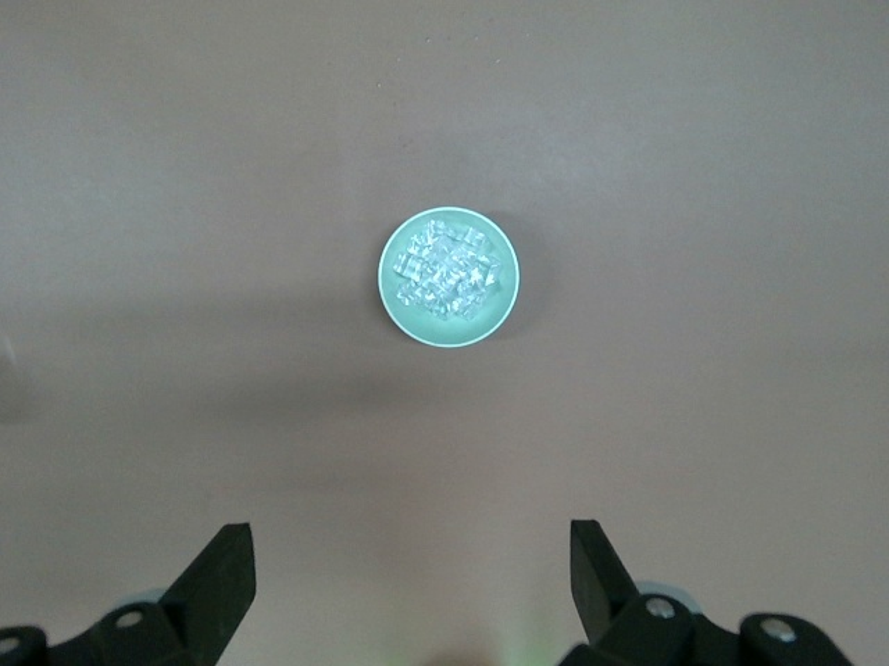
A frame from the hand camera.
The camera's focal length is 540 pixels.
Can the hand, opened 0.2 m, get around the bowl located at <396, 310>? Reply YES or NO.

YES

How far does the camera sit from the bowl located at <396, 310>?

Maybe 21.2 in.

